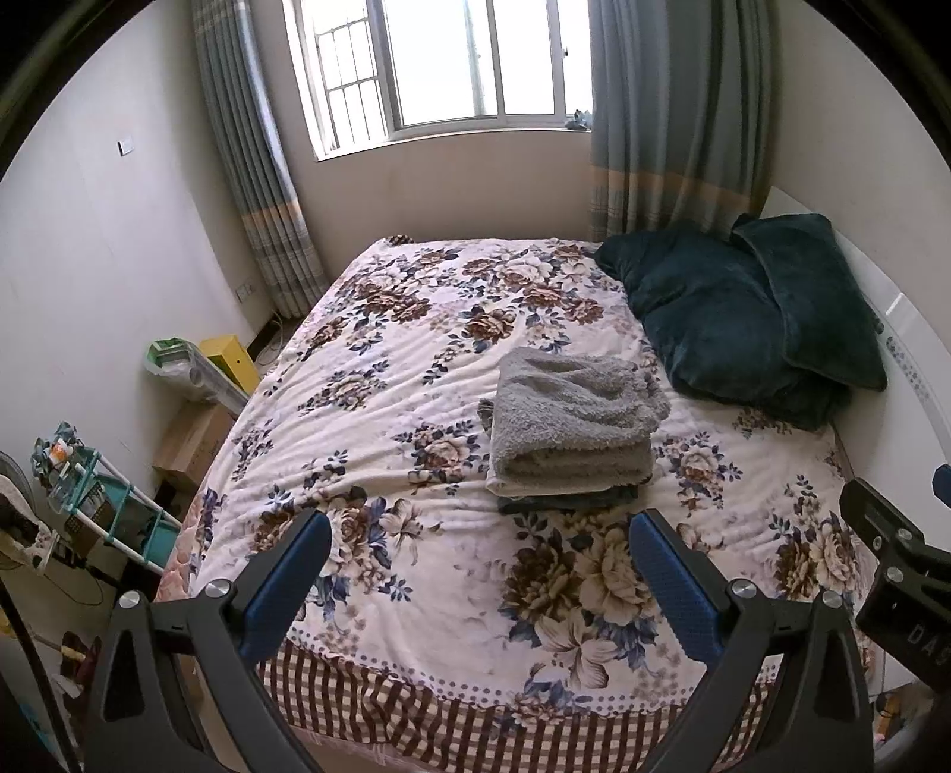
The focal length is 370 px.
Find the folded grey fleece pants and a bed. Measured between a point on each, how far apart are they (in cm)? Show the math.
Folded grey fleece pants: pixel (571, 426), depth ≈ 54.7 cm
Bed: pixel (381, 381), depth ≈ 102.5 cm
Difference in the image plane ≈ 43.1 cm
Depth difference = 102.5 - 54.7 = 47.8 cm
Total distance = √(difference in the image plane² + depth difference²) = √(43.1² + 47.8²) = 64.4 cm
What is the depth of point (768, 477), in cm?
68.7
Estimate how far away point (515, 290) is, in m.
1.286
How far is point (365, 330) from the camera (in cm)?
121.6
